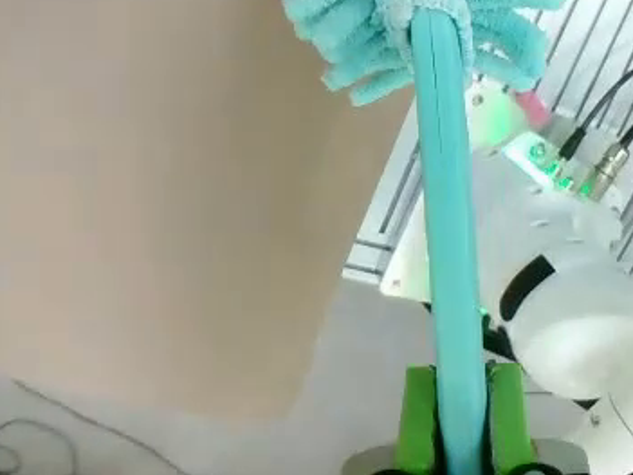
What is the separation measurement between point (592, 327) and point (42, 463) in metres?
1.832

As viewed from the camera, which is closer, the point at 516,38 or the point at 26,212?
the point at 516,38

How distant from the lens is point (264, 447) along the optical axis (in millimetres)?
1859

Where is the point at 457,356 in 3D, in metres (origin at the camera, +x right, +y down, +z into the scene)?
(0.027, 0.023, 0.123)

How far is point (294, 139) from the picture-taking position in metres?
0.448

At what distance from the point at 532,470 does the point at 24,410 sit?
1.864m

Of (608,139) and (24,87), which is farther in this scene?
(608,139)

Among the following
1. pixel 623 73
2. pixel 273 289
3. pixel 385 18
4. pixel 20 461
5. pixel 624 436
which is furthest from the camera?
pixel 20 461

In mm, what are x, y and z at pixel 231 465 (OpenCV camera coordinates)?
(-270, 675, 1876)

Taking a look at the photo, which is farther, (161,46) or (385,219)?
(385,219)

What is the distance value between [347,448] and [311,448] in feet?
0.362

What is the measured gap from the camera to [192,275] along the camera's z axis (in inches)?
19.27

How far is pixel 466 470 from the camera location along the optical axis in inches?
4.75

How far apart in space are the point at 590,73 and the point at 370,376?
51.57 inches

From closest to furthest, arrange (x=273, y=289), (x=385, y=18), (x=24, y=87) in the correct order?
(x=385, y=18), (x=24, y=87), (x=273, y=289)

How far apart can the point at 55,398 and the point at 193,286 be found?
1.404 metres

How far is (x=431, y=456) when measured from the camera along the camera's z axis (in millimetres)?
116

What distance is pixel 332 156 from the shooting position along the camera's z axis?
1.502 ft

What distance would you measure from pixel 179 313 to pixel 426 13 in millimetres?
411

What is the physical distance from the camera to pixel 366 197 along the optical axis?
0.478m

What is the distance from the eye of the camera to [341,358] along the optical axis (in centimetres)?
172.9

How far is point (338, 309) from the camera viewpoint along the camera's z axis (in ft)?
5.393

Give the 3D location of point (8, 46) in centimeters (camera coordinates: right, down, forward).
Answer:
(-20.7, -12.2, 38.7)
